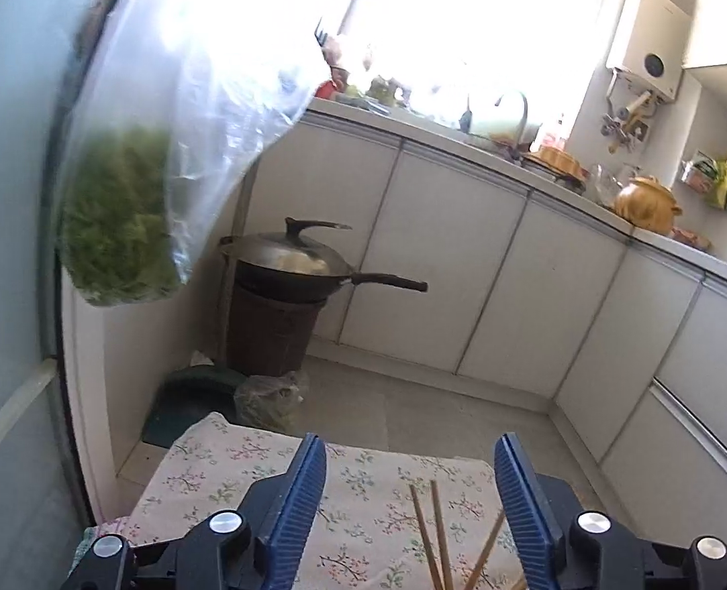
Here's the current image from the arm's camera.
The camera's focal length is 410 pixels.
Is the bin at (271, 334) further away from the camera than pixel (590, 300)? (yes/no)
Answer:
No
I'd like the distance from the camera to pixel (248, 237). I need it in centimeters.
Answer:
97.3 cm, roughly.
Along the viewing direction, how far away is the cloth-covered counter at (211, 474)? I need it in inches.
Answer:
I'd say 17.6 in.
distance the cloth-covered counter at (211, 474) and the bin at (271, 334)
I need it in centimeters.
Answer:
Somewhere around 55.2 cm.
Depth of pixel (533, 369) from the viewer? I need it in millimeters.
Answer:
Its depth is about 1329 mm.
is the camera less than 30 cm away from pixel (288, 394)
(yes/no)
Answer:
No
